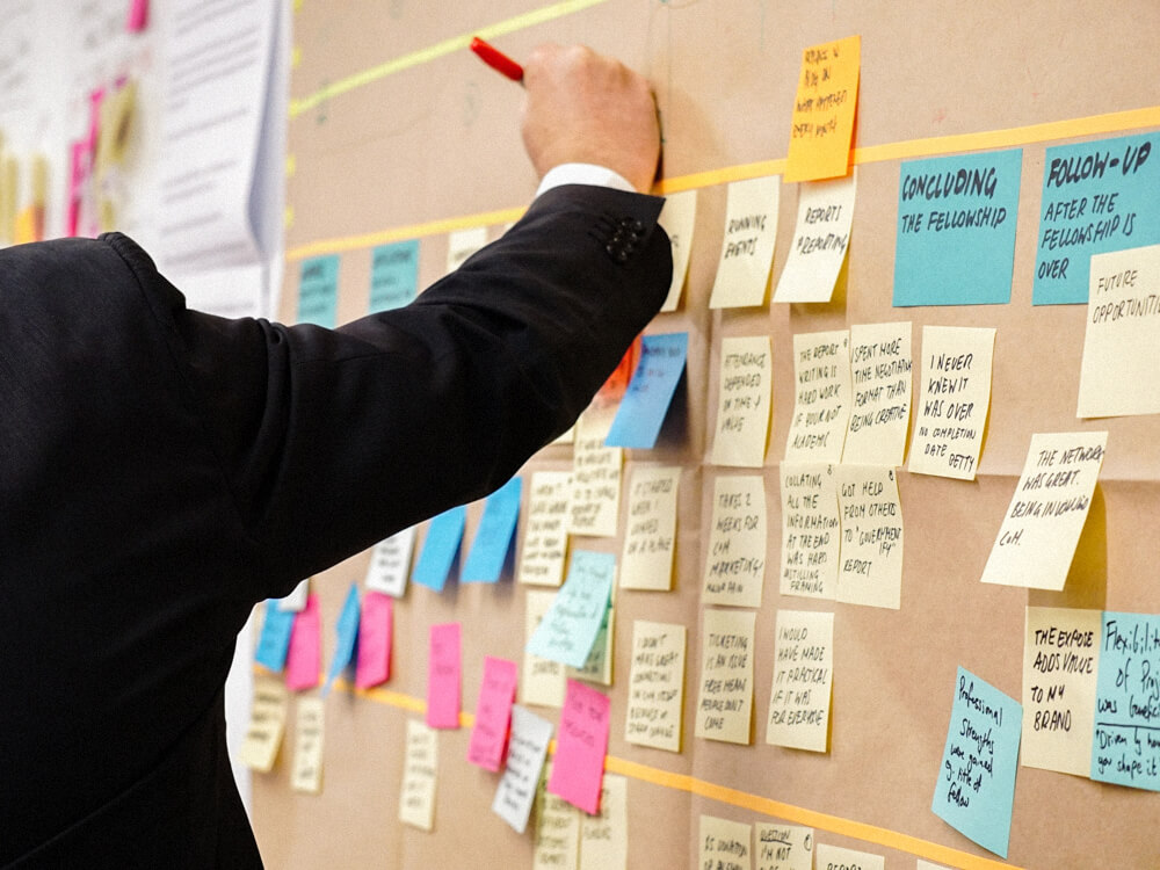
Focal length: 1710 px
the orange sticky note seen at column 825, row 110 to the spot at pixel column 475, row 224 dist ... 30 centimetres
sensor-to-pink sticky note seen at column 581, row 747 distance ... 102 centimetres
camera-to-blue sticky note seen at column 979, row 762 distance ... 82 centimetres
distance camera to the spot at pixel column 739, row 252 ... 95 centimetres
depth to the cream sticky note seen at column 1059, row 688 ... 80 centimetres
